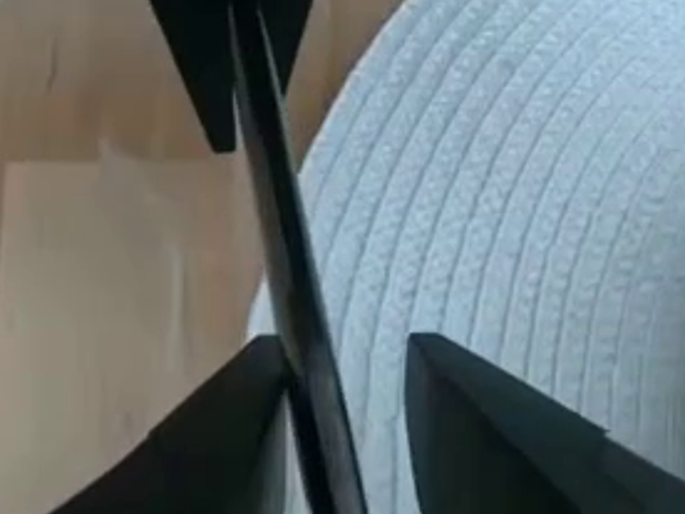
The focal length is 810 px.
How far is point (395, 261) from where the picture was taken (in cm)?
15.3

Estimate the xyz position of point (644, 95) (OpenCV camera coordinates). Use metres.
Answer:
(0.063, -0.034, 0.175)

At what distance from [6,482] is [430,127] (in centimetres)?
10.3

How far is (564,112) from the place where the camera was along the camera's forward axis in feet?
0.559

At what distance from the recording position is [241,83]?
4.57 inches

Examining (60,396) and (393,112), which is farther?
(393,112)

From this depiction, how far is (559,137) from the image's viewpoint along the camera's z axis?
16.8 centimetres

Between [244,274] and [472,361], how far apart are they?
0.205 ft

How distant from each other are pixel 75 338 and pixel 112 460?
2.2cm

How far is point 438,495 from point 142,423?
64mm

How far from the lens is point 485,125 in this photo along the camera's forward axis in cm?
16.7

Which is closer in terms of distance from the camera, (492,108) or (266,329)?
(266,329)

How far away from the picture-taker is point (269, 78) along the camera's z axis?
0.114m

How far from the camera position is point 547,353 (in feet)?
0.496

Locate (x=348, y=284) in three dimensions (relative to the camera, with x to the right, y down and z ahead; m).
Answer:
(0.001, 0.005, 0.150)

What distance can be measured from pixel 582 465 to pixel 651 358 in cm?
9.1

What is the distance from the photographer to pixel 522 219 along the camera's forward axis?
0.526 feet

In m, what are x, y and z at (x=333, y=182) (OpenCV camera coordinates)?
(-0.002, -0.015, 0.157)

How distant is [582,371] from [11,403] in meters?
0.101

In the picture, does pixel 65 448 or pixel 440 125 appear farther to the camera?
pixel 440 125

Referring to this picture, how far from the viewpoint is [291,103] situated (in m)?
0.164
